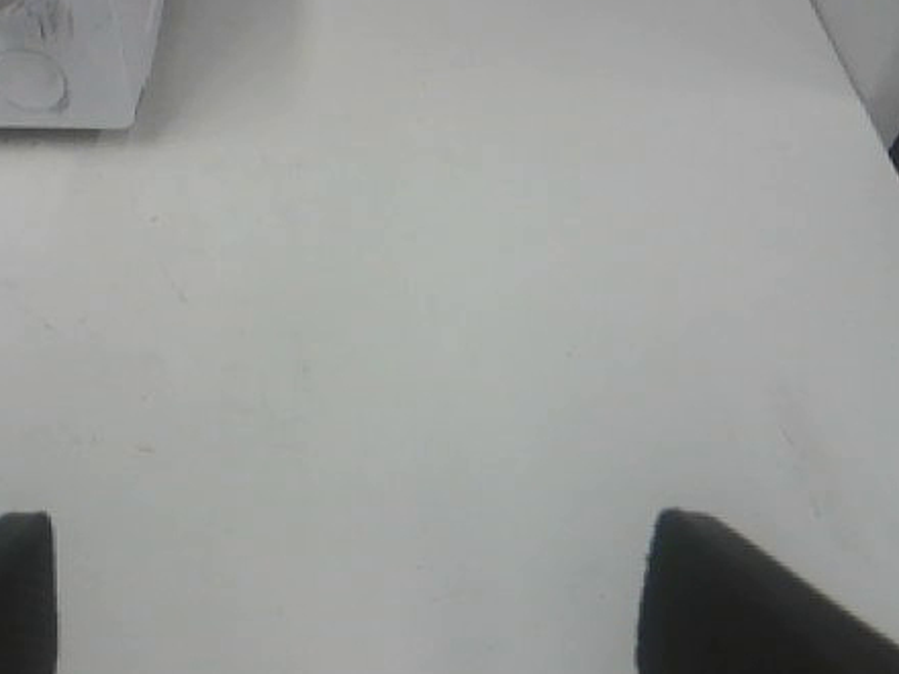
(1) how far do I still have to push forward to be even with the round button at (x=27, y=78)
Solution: I'd say 39.8 cm.
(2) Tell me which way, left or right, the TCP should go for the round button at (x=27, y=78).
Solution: Going by the photo, left.
